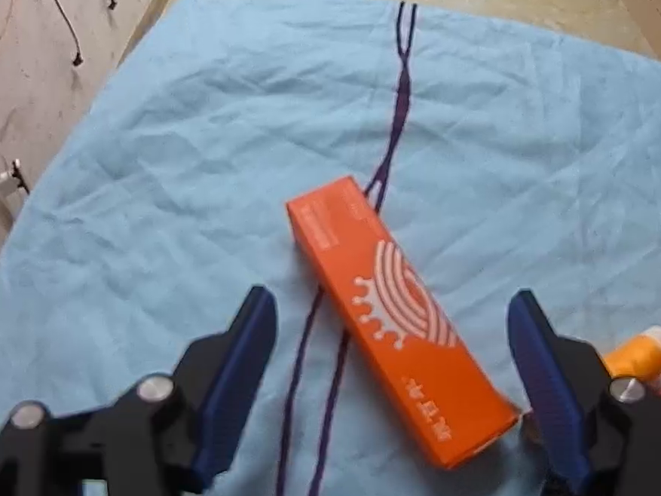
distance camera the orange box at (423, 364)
Seen from the camera, the orange box at (423, 364) lies at a depth of 4.6 inches.
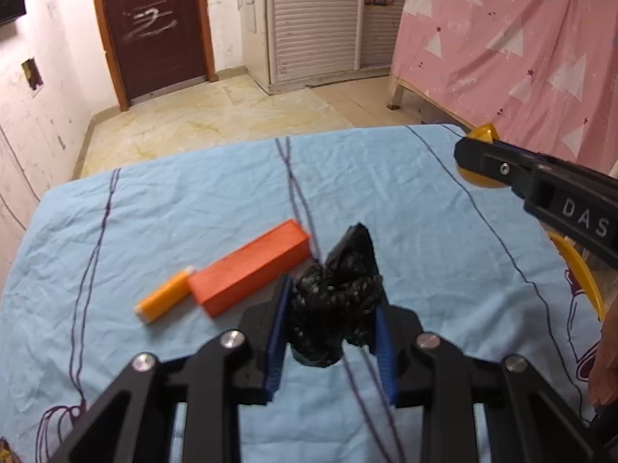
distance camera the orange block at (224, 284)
Seen from the camera, the orange block at (224, 284) lies at a depth of 7.1 inches.
